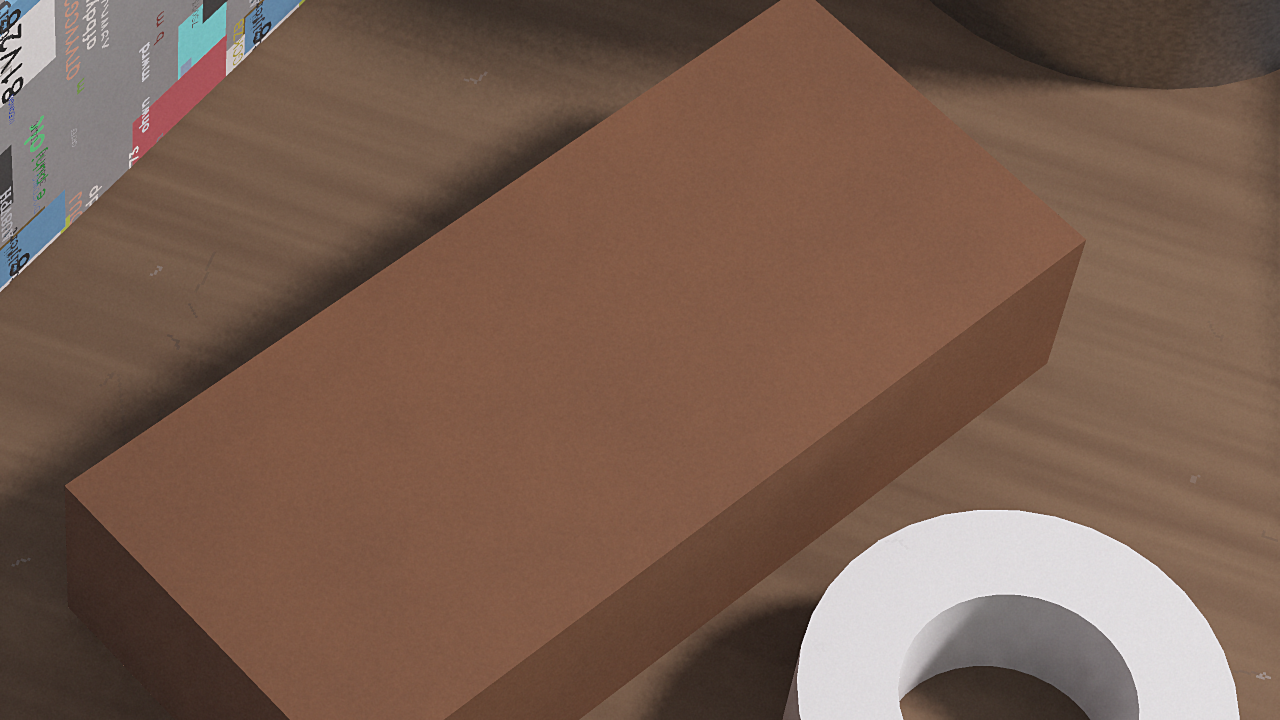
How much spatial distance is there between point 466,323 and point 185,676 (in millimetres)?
60

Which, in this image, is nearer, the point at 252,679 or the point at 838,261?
the point at 252,679

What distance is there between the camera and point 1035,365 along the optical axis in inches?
23.67

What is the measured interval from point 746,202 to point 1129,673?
8.4 cm

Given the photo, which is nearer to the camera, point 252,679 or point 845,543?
point 252,679

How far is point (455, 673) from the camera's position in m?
0.531

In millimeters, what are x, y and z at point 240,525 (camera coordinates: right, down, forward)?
(-51, 21, 540)

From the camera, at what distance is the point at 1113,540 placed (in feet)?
1.855

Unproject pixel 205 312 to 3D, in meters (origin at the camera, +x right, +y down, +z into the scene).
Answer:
(-0.062, -0.007, 0.595)

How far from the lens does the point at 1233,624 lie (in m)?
0.582

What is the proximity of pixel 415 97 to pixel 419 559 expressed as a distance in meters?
0.103

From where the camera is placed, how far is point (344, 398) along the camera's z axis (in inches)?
21.75

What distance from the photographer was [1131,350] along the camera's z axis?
607 mm

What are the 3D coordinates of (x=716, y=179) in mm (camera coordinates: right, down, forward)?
(11, -25, 579)

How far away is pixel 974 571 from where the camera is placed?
56.1 cm

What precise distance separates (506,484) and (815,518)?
0.051 metres

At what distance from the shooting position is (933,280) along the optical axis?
1.879ft

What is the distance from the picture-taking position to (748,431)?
556 millimetres

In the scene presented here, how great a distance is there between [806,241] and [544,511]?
0.058 metres

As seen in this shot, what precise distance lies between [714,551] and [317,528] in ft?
0.177
